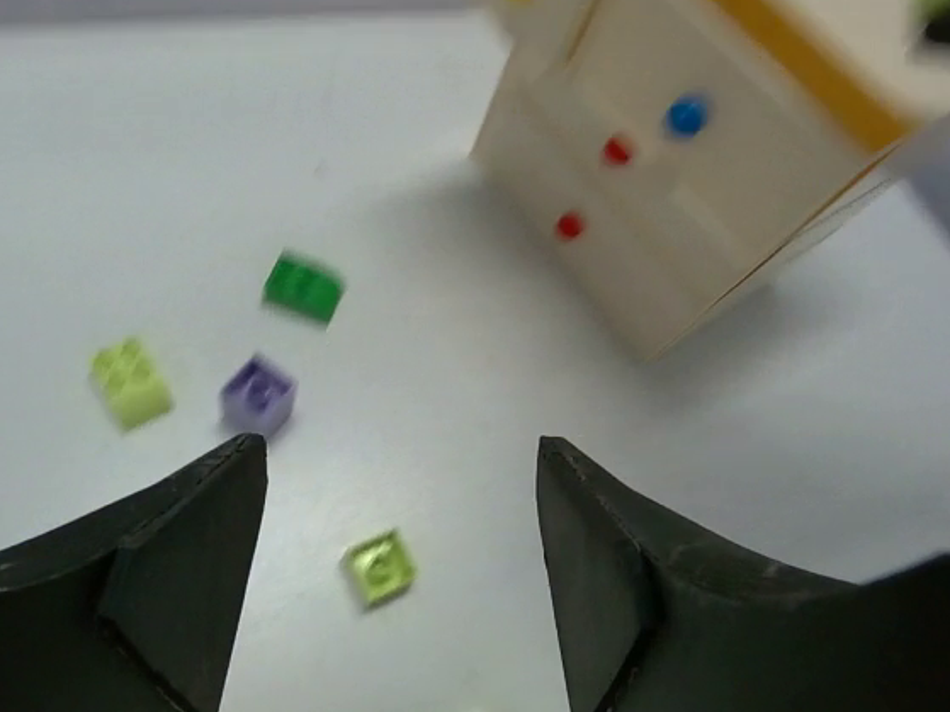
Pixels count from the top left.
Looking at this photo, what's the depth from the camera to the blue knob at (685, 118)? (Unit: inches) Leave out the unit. 12.6
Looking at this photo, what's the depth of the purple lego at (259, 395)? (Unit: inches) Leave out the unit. 15.2
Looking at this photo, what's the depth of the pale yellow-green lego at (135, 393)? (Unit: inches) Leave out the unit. 15.3
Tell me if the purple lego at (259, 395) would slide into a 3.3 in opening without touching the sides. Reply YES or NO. YES
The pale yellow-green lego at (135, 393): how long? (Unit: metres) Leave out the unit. 0.048
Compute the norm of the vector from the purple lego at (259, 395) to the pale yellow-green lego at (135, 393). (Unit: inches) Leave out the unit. 2.9
